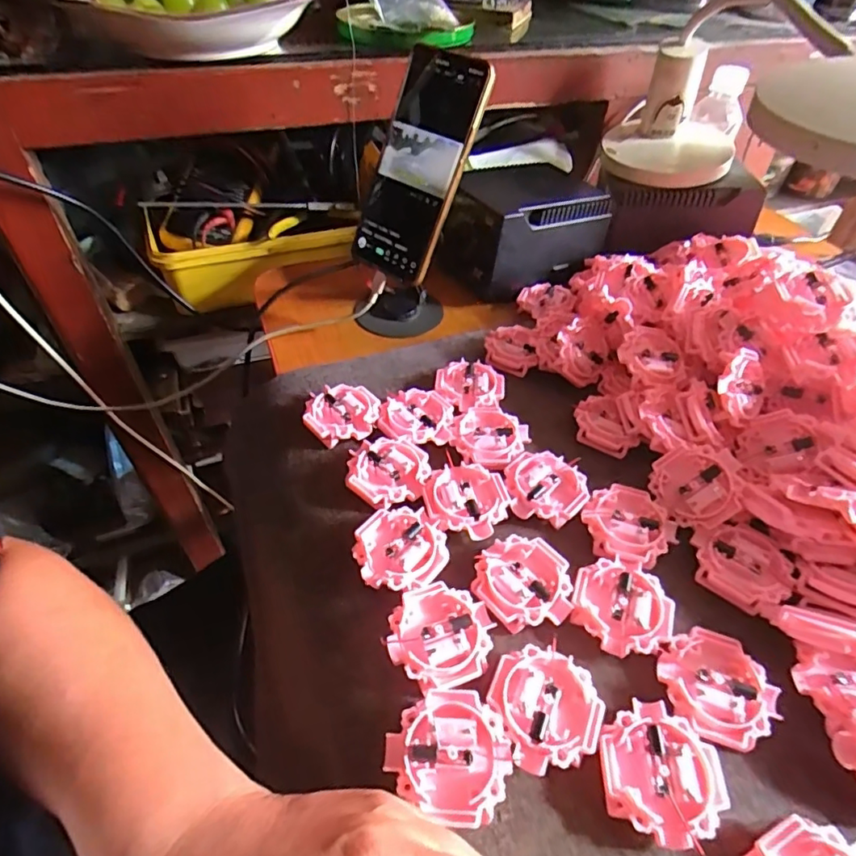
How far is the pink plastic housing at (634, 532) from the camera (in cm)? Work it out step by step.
Edges: (581, 512), (675, 539)
True size ≈ 6.1 cm
Size in pixels = √((675 - 581)² + (539 - 512)²) = 98 px
Focal length ≈ 530 px
Distance from the camera = focal length × true size / size in pixels = 530 × 6.1 / 98 = 33.0 cm
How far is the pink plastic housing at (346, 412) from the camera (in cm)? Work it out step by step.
Edges: (302, 416), (379, 416)
True size ≈ 5.6 cm
Size in pixels = 379 - 302 = 77 px
Distance from the camera = focal length × true size / size in pixels = 530 × 5.6 / 77 = 38.5 cm
